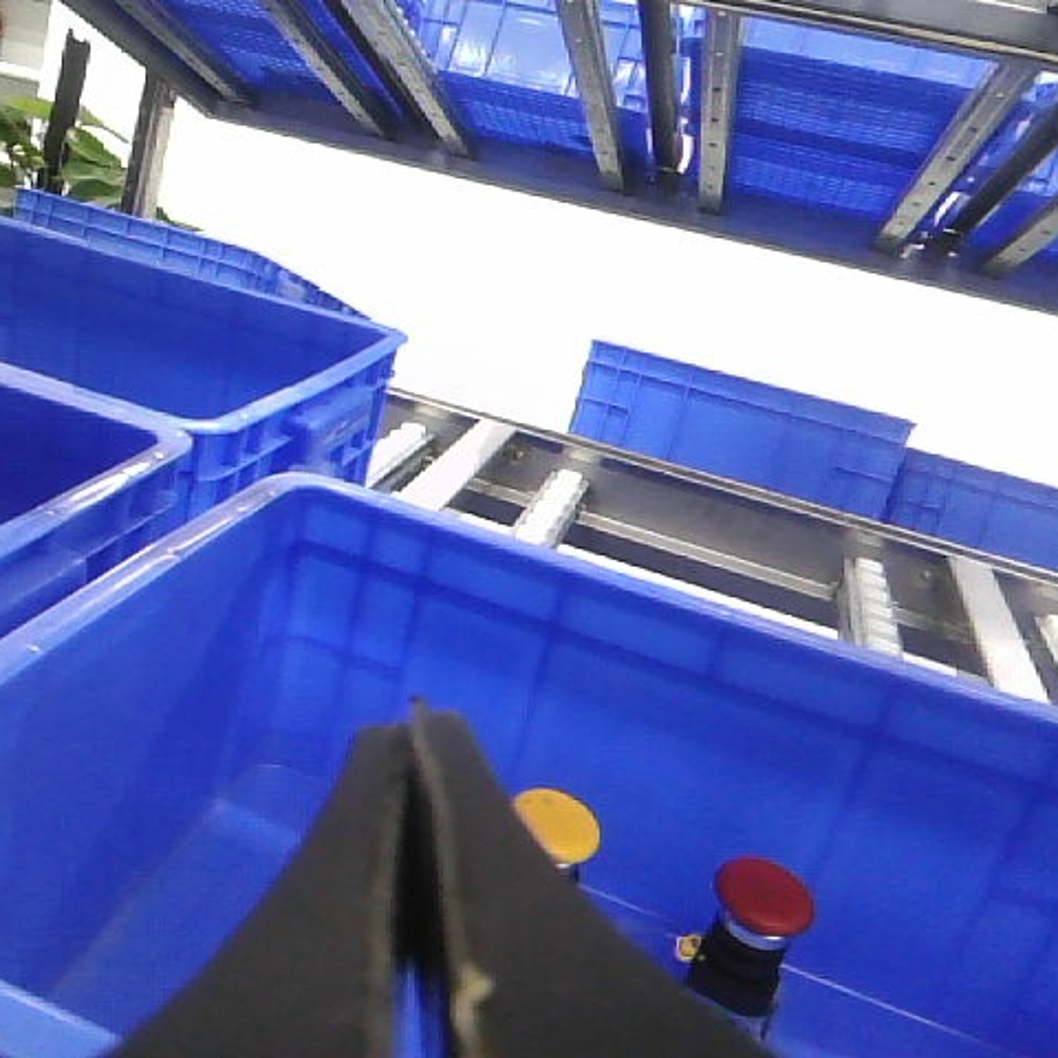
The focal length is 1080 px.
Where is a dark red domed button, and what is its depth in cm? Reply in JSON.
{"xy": [765, 898], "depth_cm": 40.9}
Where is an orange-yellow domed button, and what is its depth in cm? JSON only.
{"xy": [556, 816], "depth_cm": 42.8}
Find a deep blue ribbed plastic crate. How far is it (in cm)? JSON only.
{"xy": [829, 452], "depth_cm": 120.4}
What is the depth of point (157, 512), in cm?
48.9
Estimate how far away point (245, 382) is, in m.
0.818
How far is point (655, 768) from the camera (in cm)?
47.0
